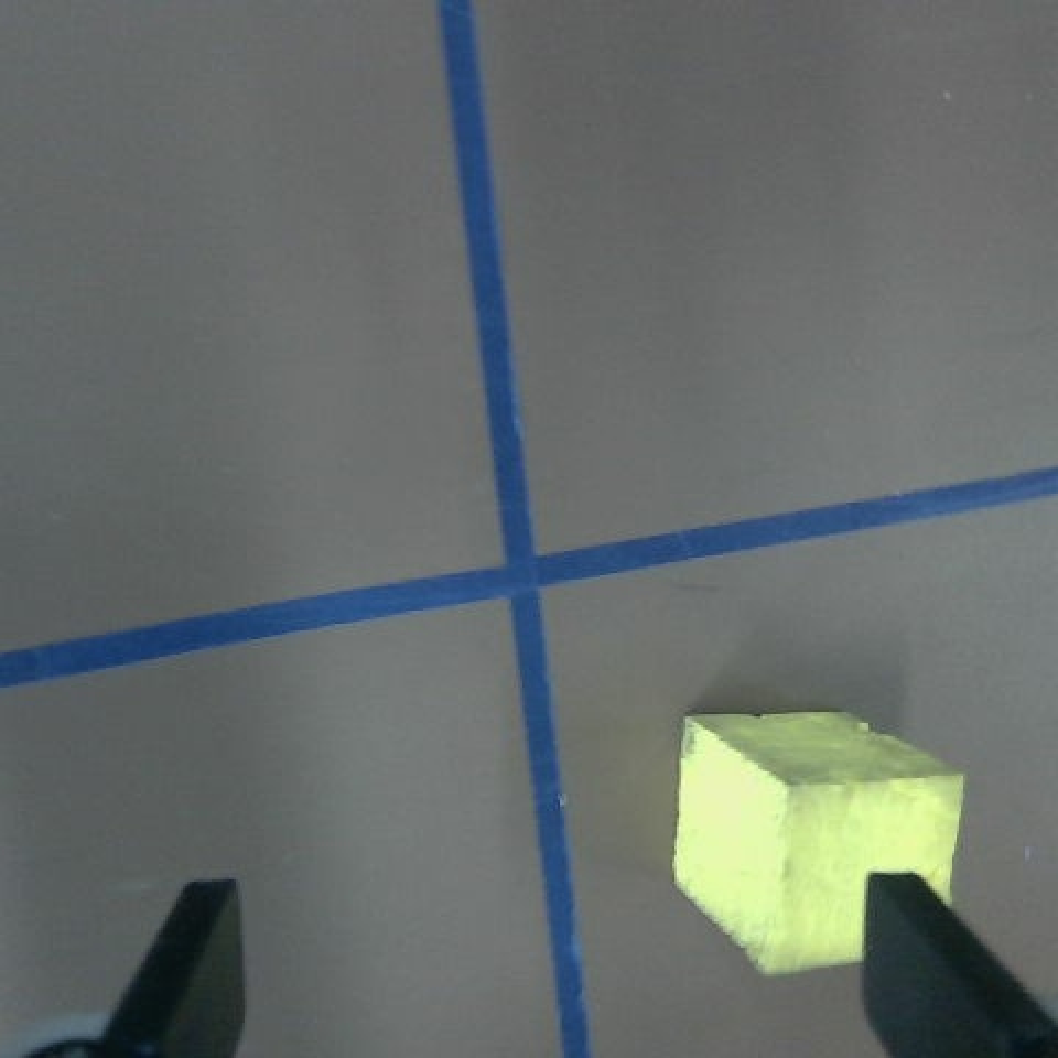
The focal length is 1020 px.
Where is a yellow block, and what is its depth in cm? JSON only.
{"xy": [799, 803], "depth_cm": 28.4}
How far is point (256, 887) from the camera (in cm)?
31.8
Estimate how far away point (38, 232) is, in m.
0.274
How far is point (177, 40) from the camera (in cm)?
27.4
